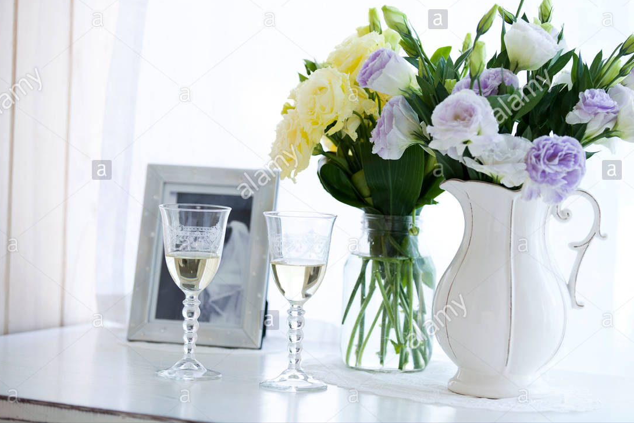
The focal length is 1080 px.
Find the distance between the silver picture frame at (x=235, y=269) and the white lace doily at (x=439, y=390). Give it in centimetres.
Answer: 34 centimetres
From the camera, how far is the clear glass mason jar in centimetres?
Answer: 115 centimetres
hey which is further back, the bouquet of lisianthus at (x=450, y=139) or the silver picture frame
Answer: The silver picture frame
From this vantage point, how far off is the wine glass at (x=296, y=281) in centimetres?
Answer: 108 centimetres
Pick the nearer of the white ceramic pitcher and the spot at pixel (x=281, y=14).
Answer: The white ceramic pitcher
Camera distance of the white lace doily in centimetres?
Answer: 109 centimetres
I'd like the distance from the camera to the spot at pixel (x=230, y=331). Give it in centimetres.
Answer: 129 centimetres
